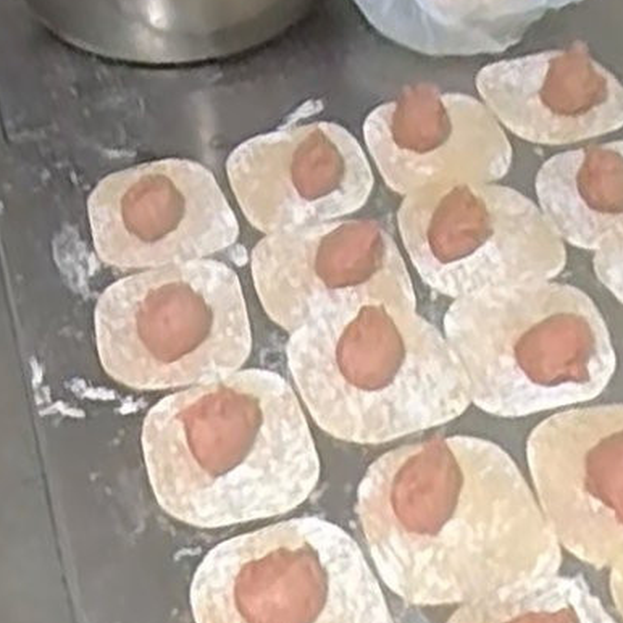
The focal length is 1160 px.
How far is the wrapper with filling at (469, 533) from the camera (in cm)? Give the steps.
Edges: (367, 548), (534, 495)
True size: about 7.7 cm
Size in pixels = sqrt((534 - 367)^2 + (548 - 495)^2) = 175 px
Depth = focal length * true size / size in pixels = 1160 * 7.7 / 175 = 51.0 cm
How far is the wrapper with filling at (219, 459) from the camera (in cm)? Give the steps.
Edges: (150, 482), (310, 428)
True size: about 7.9 cm
Size in pixels = sqrt((310 - 150)^2 + (482 - 428)^2) = 169 px
Depth = focal length * true size / size in pixels = 1160 * 7.9 / 169 = 54.2 cm
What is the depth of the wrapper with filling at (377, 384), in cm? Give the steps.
Edges: (289, 373), (465, 373)
True size: about 8.6 cm
Size in pixels = 465 - 289 = 176 px
Depth = focal length * true size / size in pixels = 1160 * 8.6 / 176 = 56.7 cm
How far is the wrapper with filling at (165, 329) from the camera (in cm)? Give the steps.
Edges: (93, 325), (250, 325)
True size: about 8.1 cm
Size in pixels = 250 - 93 = 157 px
Depth = focal length * true size / size in pixels = 1160 * 8.1 / 157 = 59.8 cm
